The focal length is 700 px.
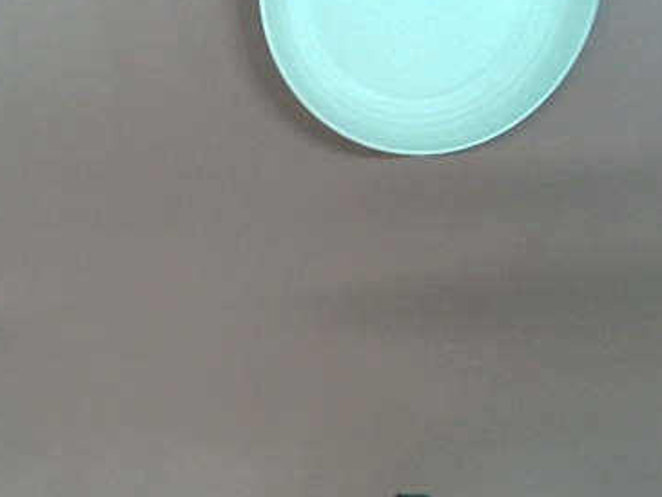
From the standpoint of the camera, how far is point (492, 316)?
580 millimetres

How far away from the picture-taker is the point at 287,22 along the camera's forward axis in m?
0.485

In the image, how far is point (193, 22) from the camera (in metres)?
0.485

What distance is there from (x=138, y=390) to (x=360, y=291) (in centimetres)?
19.8

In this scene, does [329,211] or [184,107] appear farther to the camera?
[329,211]

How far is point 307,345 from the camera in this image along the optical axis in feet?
1.863

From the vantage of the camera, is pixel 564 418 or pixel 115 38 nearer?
pixel 115 38

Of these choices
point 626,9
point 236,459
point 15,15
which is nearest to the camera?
point 15,15

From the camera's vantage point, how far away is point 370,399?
58.9cm

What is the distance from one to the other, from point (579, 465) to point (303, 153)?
0.364m

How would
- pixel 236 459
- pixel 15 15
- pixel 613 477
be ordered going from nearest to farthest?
1. pixel 15 15
2. pixel 236 459
3. pixel 613 477

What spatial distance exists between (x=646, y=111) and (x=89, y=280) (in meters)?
0.436

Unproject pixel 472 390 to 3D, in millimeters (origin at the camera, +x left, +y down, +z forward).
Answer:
(-115, 118, 598)

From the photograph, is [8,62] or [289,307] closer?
[8,62]

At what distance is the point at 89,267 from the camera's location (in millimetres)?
526

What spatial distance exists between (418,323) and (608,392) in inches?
6.91

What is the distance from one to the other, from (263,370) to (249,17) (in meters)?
0.274

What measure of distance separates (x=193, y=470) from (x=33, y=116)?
1.048 ft

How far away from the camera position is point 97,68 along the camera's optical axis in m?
0.485

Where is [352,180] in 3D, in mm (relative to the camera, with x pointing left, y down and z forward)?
(-15, -51, 533)

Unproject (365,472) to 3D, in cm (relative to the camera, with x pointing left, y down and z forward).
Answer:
(-2.8, 19.3, 61.0)

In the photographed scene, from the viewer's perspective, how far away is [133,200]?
20.32 inches

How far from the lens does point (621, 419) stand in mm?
623
